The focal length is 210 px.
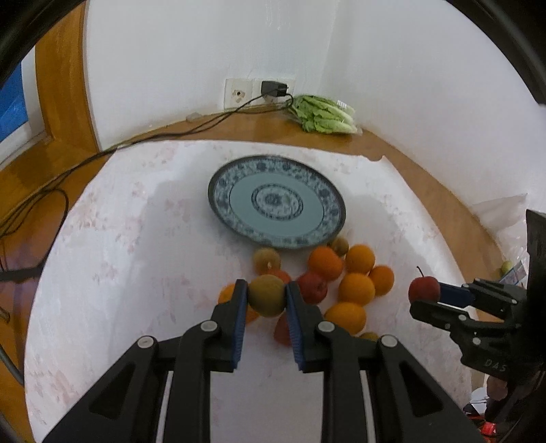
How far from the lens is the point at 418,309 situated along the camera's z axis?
12.8cm

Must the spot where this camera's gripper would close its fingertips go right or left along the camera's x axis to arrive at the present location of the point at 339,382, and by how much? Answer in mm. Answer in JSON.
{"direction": "right", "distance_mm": 23}

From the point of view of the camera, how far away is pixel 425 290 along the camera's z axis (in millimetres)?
131

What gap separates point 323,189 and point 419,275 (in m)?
0.189

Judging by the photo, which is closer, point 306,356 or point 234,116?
point 306,356

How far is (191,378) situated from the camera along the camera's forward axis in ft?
0.167

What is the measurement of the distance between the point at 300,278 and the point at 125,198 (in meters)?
0.242

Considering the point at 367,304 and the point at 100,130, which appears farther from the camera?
the point at 100,130

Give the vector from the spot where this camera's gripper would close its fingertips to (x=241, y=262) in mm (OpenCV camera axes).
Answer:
(-23, -6, 79)

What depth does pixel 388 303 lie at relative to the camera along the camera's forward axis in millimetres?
202

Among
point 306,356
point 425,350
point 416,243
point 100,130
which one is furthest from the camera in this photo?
point 100,130

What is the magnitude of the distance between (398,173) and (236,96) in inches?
17.76

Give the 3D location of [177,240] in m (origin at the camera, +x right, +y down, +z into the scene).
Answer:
(-0.092, 0.007, 0.212)

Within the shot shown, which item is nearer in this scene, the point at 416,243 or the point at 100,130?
the point at 416,243

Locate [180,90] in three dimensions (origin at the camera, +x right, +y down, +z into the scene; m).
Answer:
(-0.191, -0.326, 0.369)

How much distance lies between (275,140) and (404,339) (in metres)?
0.415

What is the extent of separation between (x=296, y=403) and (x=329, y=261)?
0.133m

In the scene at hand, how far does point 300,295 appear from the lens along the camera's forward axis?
0.104 meters

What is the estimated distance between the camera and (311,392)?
137 mm

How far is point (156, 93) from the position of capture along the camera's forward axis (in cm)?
33.3

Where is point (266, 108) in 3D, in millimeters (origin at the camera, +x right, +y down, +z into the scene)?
(5, -375, 549)

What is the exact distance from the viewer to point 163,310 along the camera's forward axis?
16.3 centimetres

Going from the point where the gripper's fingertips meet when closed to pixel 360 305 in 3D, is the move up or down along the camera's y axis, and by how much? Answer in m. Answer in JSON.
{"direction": "down", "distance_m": 0.033}

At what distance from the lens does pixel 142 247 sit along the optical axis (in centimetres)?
19.8

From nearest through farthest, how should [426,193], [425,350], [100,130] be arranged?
1. [425,350]
2. [100,130]
3. [426,193]

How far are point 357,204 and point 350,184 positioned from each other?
0.053 meters

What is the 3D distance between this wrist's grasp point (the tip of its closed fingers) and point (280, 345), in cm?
7.0
